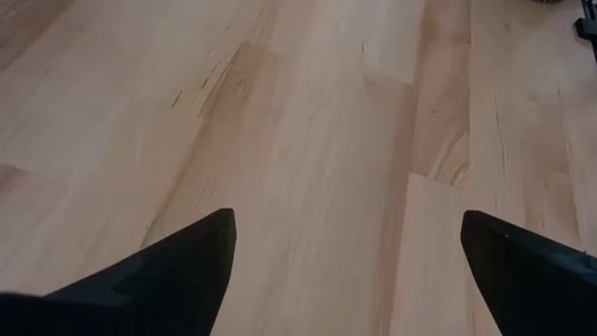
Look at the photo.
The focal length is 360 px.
I want to know how far the surface at <347, 184> is from the camera.
About 23.6 centimetres from the camera.

Give me the range from the camera to the surface at <340, 272>.
20.9 centimetres or so.

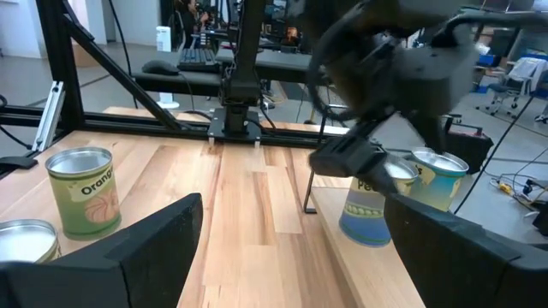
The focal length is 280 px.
I want to know how far the surface at <66, 68> is from the camera.
About 55.4 centimetres from the camera.

Give me the range from the camera to the surface at <524, 46>.
446.9 centimetres or so.

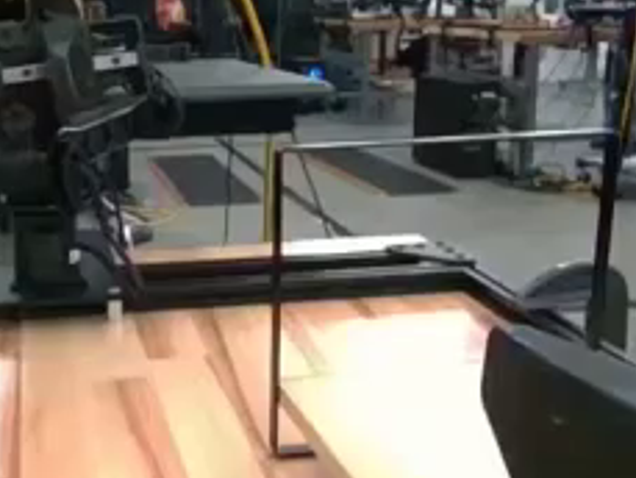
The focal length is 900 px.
I want to know how far the surface at <531, 23> is from the camera.
About 453.7 centimetres from the camera.

Give me the range from the camera to the surface at <556, 309>.
74.1 centimetres or so.

